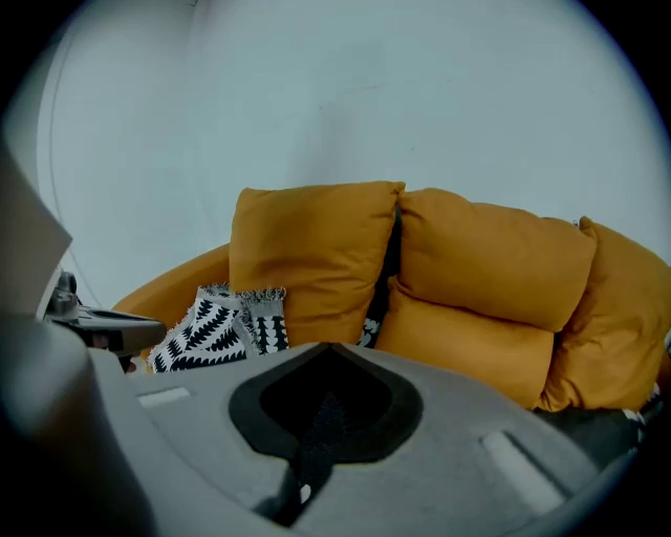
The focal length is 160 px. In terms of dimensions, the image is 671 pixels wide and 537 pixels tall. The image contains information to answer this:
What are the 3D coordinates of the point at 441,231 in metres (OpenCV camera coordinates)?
(0.147, -0.043, 0.186)

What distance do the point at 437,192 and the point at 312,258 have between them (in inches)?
8.85

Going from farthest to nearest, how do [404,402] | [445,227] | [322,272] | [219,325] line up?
[219,325] → [322,272] → [445,227] → [404,402]

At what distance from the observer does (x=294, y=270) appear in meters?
0.293

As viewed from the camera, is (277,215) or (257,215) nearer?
(277,215)

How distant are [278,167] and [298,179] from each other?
102 mm

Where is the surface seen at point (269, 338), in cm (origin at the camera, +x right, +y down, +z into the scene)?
(-12.7, 15.2, 29.5)

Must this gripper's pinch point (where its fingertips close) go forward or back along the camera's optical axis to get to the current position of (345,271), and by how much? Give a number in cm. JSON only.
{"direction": "forward", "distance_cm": 15.1}

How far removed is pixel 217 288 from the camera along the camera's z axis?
19.56 inches

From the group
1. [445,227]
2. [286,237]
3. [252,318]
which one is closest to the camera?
[445,227]

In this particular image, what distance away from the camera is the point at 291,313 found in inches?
11.20

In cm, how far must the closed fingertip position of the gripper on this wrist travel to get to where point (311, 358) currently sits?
2.3

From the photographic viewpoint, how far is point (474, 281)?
17.0 cm

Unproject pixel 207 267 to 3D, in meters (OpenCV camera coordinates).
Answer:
(-0.433, 0.015, 0.469)

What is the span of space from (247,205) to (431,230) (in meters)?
0.444

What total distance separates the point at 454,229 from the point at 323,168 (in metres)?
0.380

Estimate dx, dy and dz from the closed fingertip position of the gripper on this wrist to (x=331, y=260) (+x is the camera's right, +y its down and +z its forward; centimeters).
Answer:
(0.6, -5.8, 15.3)

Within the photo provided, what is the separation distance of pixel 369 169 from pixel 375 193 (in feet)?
0.580

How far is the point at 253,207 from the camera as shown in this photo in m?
0.375

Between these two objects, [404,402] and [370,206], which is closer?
[404,402]

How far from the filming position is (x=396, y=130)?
11.23 inches

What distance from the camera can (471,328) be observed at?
7.52 inches

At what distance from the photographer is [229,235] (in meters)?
0.876

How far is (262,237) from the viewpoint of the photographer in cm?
33.6

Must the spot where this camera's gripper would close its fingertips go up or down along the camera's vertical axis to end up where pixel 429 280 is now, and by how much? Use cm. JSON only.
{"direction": "up", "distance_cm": 2.8}

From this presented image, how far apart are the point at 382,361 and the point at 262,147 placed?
0.695 meters
